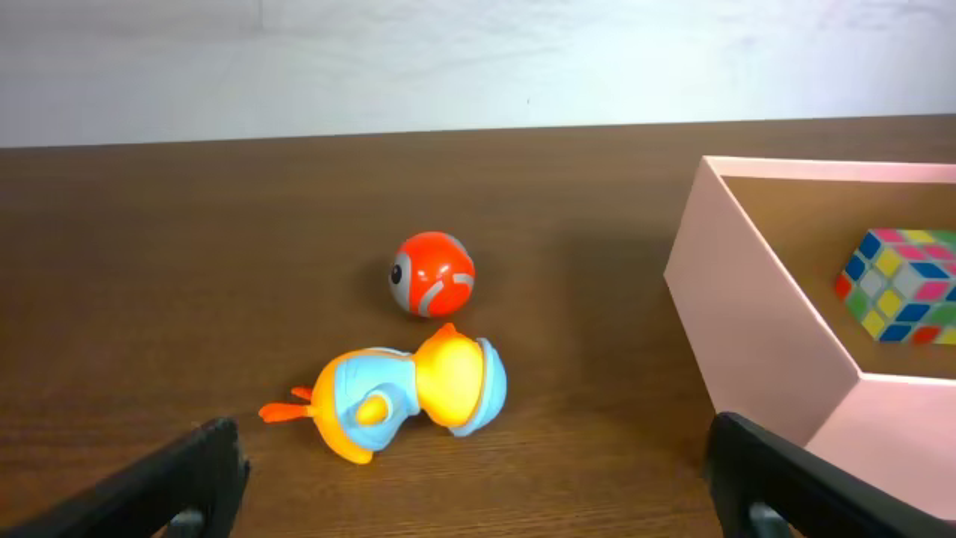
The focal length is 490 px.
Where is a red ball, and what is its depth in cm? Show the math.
Pixel: (433, 269)
Endpoints: (432, 232), (432, 316)
Size in pixels = 316 - 232 = 84 px
Physical size ≈ 5.5 cm
Depth = focal length × physical size / size in pixels = 490 × 5.5 / 84 = 32.1 cm
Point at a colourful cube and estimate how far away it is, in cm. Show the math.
Pixel: (898, 277)
Endpoints: (894, 341), (898, 230)
Size in pixels = √((898 - 894)² + (341 - 230)²) = 111 px
Physical size ≈ 7.4 cm
Depth = focal length × physical size / size in pixels = 490 × 7.4 / 111 = 32.7 cm
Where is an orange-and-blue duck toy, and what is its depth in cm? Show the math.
Pixel: (380, 383)
Endpoints: (369, 348), (394, 434)
Size in pixels = √((394 - 369)² + (434 - 348)²) = 90 px
Physical size ≈ 4.5 cm
Depth = focal length × physical size / size in pixels = 490 × 4.5 / 90 = 24.5 cm
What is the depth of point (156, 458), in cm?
7.4
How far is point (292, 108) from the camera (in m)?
0.581
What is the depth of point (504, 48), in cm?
56.7
